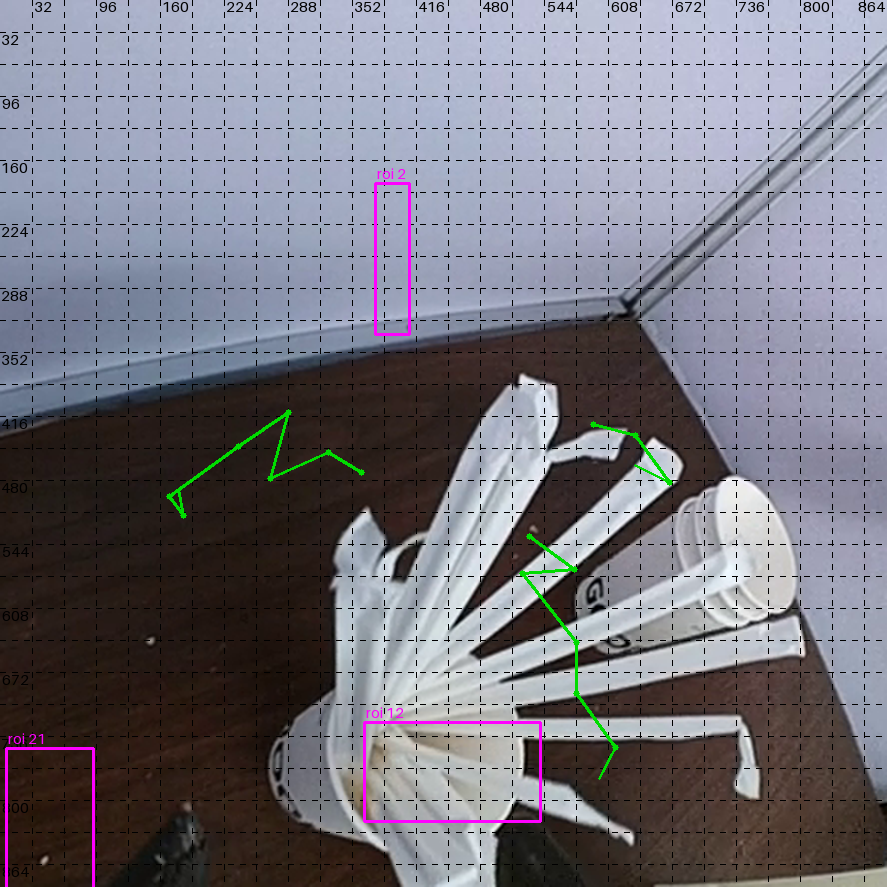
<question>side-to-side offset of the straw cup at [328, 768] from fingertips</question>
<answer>0.8 centimeters left</answer>
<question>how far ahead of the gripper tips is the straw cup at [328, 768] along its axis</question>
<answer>10.7 centimeters</answer>
